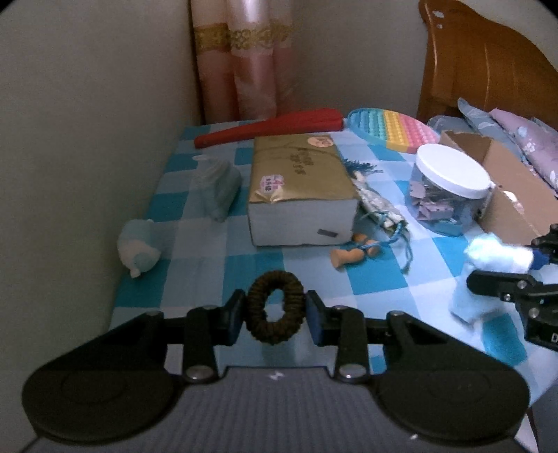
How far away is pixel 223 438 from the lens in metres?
0.037

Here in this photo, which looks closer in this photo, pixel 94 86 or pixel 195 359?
pixel 195 359

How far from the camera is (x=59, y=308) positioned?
12.9 cm

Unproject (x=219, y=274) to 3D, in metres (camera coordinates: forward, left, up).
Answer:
(0.227, 0.051, -0.037)

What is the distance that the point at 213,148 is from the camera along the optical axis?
0.402 m

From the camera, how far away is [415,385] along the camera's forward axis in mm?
46

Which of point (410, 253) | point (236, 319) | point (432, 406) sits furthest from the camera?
point (410, 253)

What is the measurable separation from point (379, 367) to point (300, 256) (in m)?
0.122

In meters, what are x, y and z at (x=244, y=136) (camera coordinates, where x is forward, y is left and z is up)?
(0.416, 0.054, 0.162)

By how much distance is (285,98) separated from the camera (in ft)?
2.002

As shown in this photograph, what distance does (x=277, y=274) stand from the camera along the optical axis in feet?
0.507

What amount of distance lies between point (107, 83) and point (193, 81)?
378mm

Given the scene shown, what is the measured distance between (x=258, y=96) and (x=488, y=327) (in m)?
0.562

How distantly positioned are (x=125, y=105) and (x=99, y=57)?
74mm

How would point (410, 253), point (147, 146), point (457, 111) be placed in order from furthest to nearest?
point (457, 111) → point (147, 146) → point (410, 253)

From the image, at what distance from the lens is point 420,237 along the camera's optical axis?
252 mm

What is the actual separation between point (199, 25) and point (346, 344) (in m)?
0.644

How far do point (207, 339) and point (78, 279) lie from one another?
156mm

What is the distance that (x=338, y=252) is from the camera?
222 mm

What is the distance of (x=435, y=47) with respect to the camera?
73.2 cm

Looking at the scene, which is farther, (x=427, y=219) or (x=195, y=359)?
(x=427, y=219)

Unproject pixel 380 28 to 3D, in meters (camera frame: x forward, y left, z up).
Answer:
(0.802, -0.450, 0.888)

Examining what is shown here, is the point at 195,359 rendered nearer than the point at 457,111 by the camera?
Yes
